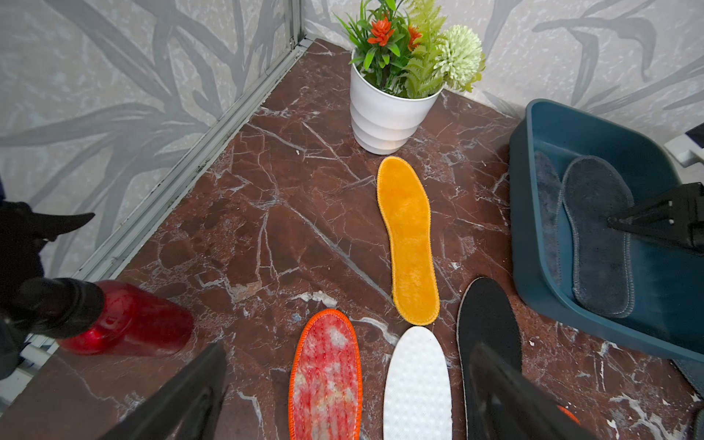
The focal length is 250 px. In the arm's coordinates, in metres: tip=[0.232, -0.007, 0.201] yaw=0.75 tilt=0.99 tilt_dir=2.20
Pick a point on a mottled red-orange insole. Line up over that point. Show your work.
Mottled red-orange insole: at (326, 374)
Spot straight below the gripper: (319, 363)
Gap right in the picture ≈ 0.007 m
Gap up in the picture ≈ -0.010 m
Picture right, in the arm's axes = (cos(yaw), sin(yaw)) = (cos(0.75), sin(0.75)) = (0.732, 0.682)
Picture up, in the arm's axes = (-sin(yaw), cos(yaw)) = (-0.682, 0.732)
Move = gap right · picture right + gap up · picture up = 0.007 · (0.732, 0.682) + (-0.010) · (-0.682, 0.732) = (0.012, -0.003) m
Target = tip + move = (0.232, -0.007) + (0.012, -0.003) = (0.244, -0.010) m
Distance to move = √(0.012² + (-0.003)²) = 0.012 m
Already lined up (within 0.02 m)? 0.012 < 0.02, so yes
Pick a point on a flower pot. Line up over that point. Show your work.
Flower pot: at (387, 118)
Spot straight below the gripper: (319, 363)
Gap right in the picture ≈ 0.068 m
Gap up in the picture ≈ 0.263 m
Picture right, in the arm's axes = (cos(yaw), sin(yaw)) = (cos(0.75), sin(0.75)) = (0.732, 0.682)
Picture up, in the arm's axes = (-sin(yaw), cos(yaw)) = (-0.682, 0.732)
Move = gap right · picture right + gap up · picture up = 0.068 · (0.732, 0.682) + 0.263 · (-0.682, 0.732) = (-0.130, 0.239) m
Target = tip + move = (0.232, -0.007) + (-0.130, 0.239) = (0.102, 0.232) m
Distance to move = √((-0.130)² + 0.239²) = 0.272 m
Already lined up (within 0.02 m)? 0.272 ≥ 0.02, so no
